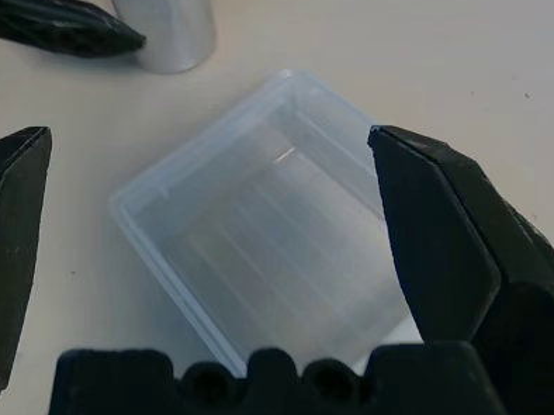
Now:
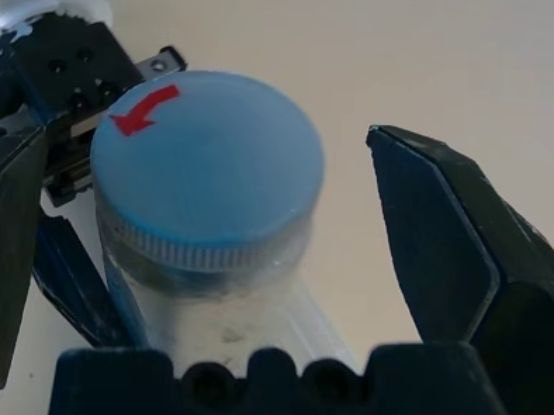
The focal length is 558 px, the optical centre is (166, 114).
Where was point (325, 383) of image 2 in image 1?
on the gripper
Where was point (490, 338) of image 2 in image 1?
on the gripper
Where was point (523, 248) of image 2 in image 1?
on the gripper
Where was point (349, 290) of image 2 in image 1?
[386, 98]
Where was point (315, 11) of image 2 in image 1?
out of view
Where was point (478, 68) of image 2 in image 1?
out of view
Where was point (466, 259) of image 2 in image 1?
on the gripper
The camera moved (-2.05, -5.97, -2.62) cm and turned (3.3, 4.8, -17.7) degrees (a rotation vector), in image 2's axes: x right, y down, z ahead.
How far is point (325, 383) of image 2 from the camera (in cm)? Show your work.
Same point in image 1: it moves with the camera, so can't triangulate
Depth by eye ≈ 6.1 cm
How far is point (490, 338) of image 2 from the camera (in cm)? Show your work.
Same point in image 1: it moves with the camera, so can't triangulate
Depth by eye ≈ 8.2 cm
